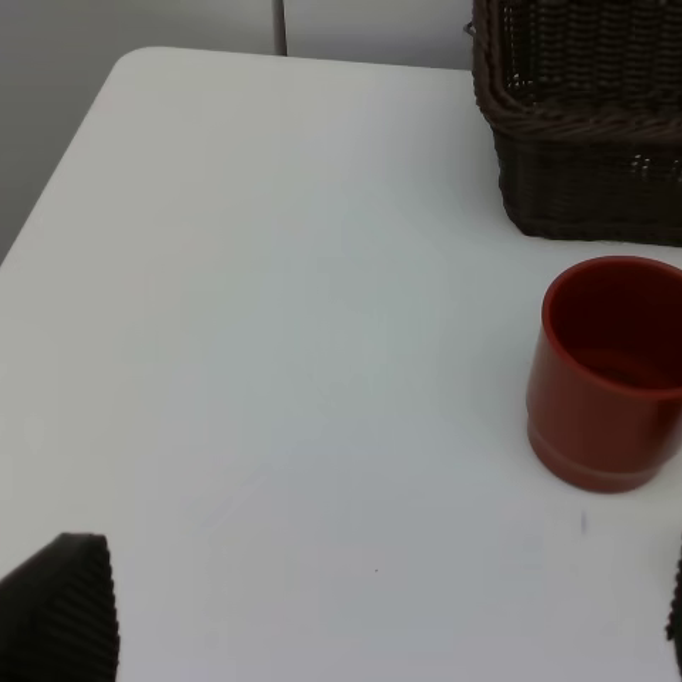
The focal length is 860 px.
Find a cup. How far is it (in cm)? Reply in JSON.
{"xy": [635, 347], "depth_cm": 42.7}
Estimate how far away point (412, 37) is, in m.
0.641
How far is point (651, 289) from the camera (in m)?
0.400
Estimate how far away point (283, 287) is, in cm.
48.9
